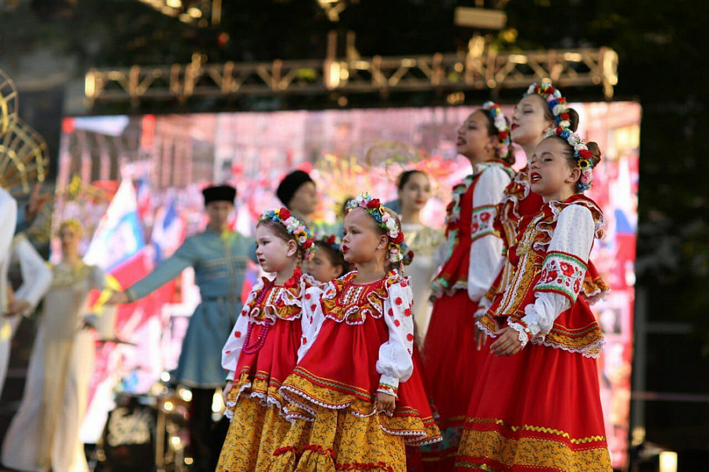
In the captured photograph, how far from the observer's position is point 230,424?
804 centimetres

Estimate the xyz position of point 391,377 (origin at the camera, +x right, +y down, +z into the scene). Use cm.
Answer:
(15, 57, 722)

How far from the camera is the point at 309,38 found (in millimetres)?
18097

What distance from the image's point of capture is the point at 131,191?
15696mm

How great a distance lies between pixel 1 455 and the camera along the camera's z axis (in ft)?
44.5

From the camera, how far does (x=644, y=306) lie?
18412 mm

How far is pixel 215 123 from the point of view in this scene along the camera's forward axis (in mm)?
15696

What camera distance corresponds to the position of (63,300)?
13.9 metres

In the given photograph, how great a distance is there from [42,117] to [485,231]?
255 inches

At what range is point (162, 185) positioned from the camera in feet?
51.3

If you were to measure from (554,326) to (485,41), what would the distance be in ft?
34.0

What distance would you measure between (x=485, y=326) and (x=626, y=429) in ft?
21.7

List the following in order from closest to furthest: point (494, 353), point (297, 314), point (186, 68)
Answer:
point (494, 353) → point (297, 314) → point (186, 68)

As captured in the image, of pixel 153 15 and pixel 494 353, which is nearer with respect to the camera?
pixel 494 353

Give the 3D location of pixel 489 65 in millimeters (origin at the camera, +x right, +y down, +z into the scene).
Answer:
(1147, -1444, 15124)

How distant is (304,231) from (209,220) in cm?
386

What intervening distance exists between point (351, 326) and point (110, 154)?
8.66 metres

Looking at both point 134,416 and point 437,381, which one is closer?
point 437,381

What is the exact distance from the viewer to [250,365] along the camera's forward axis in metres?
8.09

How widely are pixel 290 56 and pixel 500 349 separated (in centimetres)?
1299

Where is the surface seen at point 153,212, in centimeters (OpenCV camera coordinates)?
(-176, -21, 1557)

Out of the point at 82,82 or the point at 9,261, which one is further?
the point at 82,82

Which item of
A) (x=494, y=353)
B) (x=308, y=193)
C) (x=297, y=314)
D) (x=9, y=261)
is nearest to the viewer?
(x=494, y=353)
